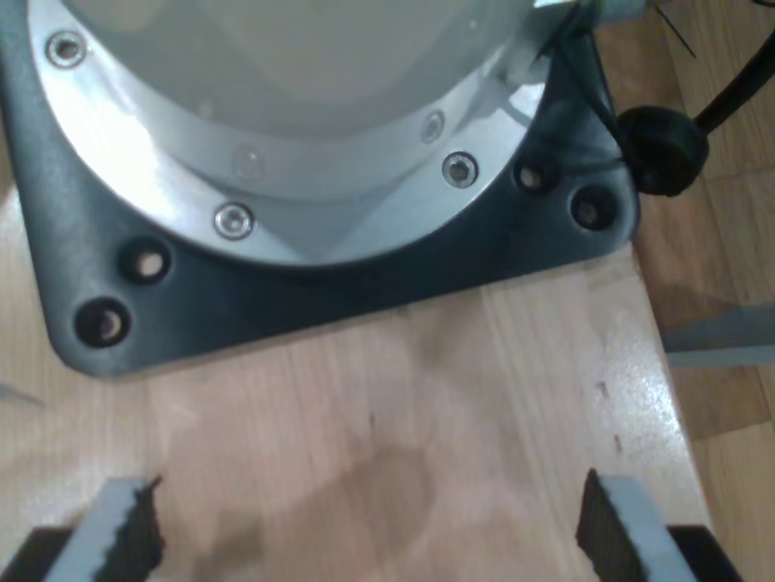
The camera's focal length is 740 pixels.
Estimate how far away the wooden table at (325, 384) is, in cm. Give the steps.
Physical size ≈ 16.2 cm
Edge pixels: (7, 384), (671, 384)
Apparent size = 671 - 7 = 664 px
Depth = focal length * physical size / apparent size = 740 * 16.2 / 664 = 18.1 cm
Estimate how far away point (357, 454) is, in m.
0.180
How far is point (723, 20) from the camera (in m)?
1.062
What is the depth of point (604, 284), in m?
0.192
